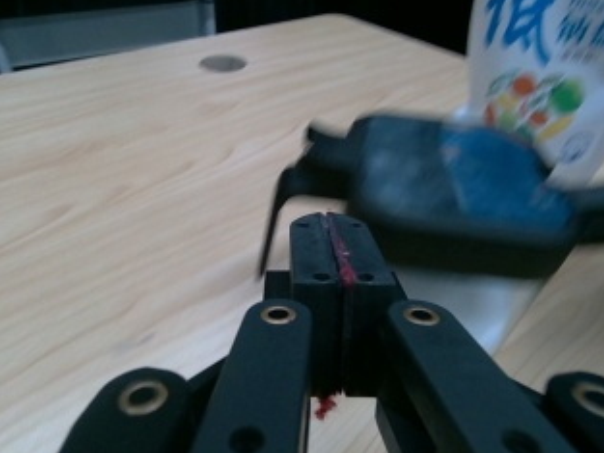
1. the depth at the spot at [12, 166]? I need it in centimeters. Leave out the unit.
27
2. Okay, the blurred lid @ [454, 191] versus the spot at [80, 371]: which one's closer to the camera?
blurred lid @ [454, 191]
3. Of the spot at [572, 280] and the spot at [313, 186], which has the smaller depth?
spot at [313, 186]
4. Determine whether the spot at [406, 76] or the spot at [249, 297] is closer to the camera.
spot at [249, 297]
